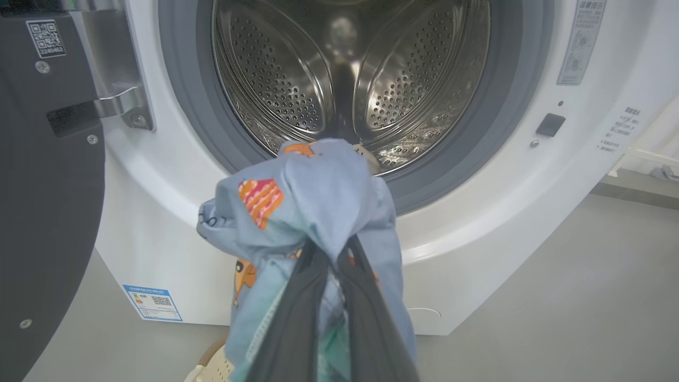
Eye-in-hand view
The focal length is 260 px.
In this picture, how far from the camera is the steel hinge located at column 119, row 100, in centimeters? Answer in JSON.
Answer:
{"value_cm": 19.5}
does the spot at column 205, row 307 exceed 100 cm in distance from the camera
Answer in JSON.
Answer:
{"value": false}
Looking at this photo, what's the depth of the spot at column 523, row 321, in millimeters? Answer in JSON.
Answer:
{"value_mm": 575}
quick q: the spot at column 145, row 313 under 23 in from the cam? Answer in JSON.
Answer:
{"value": true}
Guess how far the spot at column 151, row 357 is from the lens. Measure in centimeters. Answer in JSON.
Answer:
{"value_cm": 40.5}
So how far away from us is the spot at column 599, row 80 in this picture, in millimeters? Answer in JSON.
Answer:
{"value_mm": 219}
